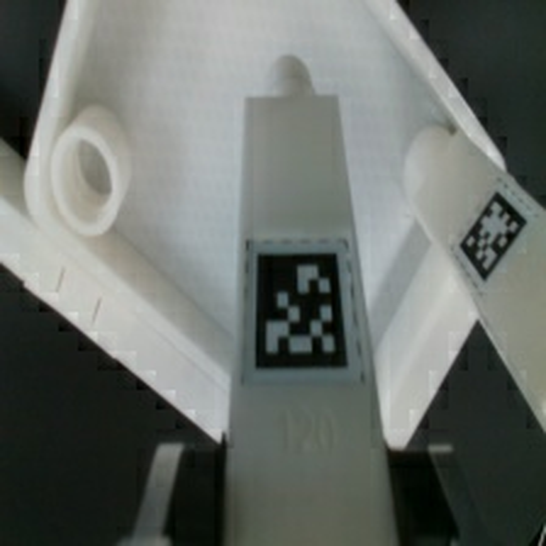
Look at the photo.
Prompt: how far away is the point at column 52, row 464 from the camera in this shot
Response: 26.7 centimetres

Prompt: how far the round socket seen at column 91, row 171 from the point at column 522, row 98
Response: 25.1 centimetres

Prompt: Please estimate how far the point at column 118, row 93 lies from the point at column 67, row 361.
Response: 10.7 centimetres

Prompt: In terms of distance to the camera, which is greater: the round socket seen at column 91, row 171 or the point at column 67, row 361?
Response: the point at column 67, row 361

